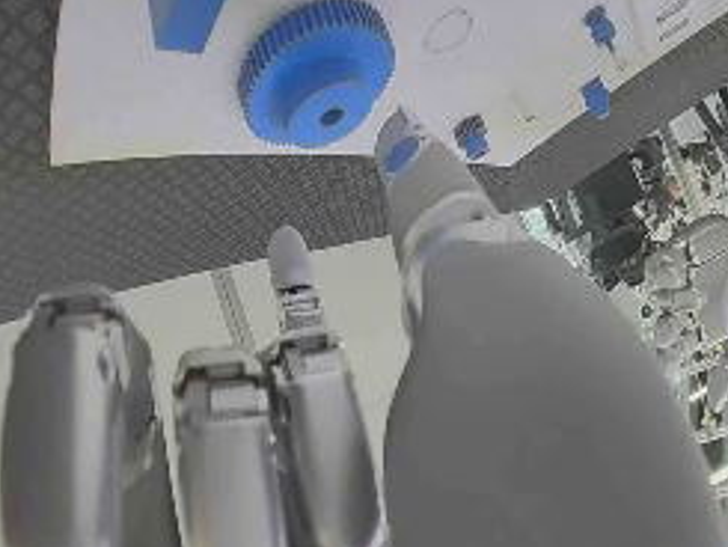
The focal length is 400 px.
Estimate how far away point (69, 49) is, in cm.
8.2
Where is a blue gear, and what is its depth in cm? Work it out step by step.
Position in the image: (322, 66)
Edges: (255, 133), (375, 13)
Span in pixels = sqrt((375 - 255)^2 + (133 - 13)^2) = 170 px
Actual span ≈ 5.7 cm
Distance from the camera = focal length * actual span / span in pixels = 400 * 5.7 / 170 = 13.4 cm
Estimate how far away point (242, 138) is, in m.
0.17
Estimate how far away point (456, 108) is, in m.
0.24
